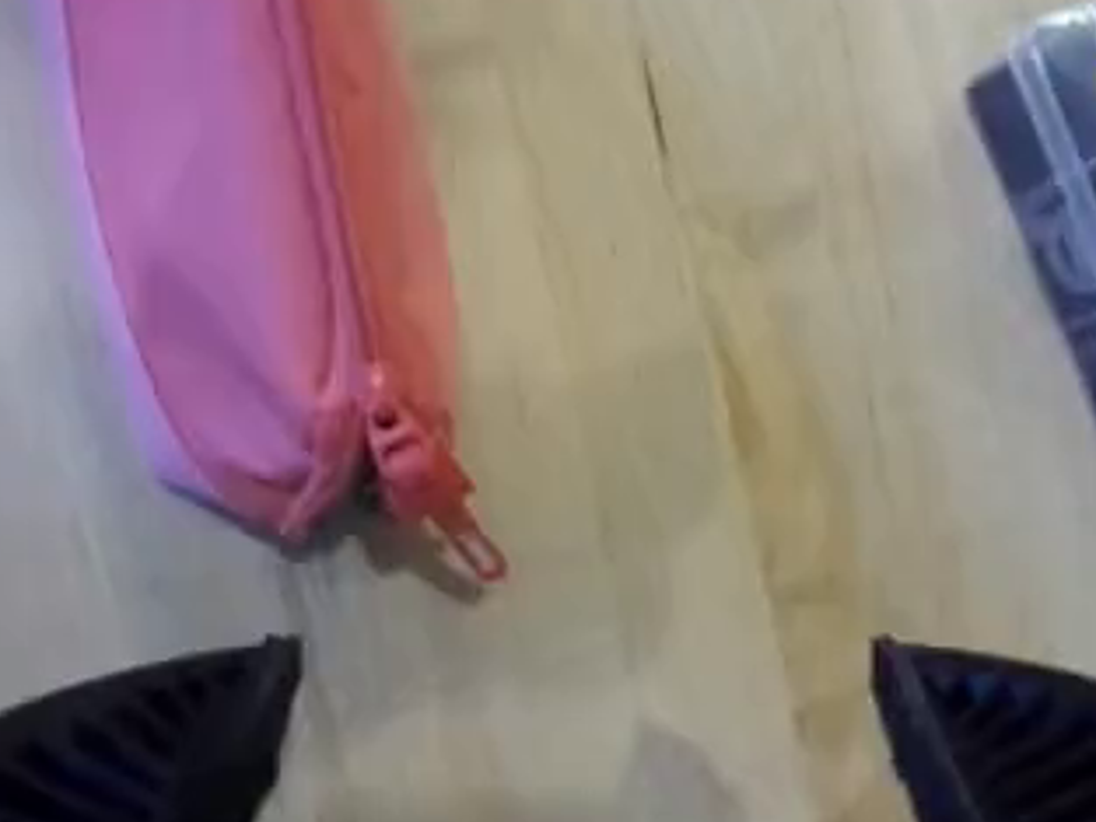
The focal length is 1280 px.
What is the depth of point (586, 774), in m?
0.360
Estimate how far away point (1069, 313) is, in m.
0.405
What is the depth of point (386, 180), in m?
0.276
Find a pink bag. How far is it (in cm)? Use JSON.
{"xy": [267, 222], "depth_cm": 26.6}
